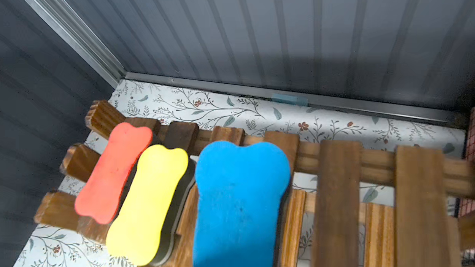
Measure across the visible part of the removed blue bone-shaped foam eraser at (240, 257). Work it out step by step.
Actual span: about 2.8 cm
Endpoints: (193, 256), (272, 259)
Apparent span = sqrt((272 - 193)^2 + (259 - 256)^2) = 79 px
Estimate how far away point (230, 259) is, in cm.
9.0
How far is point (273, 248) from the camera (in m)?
0.09
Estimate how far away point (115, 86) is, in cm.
72.2
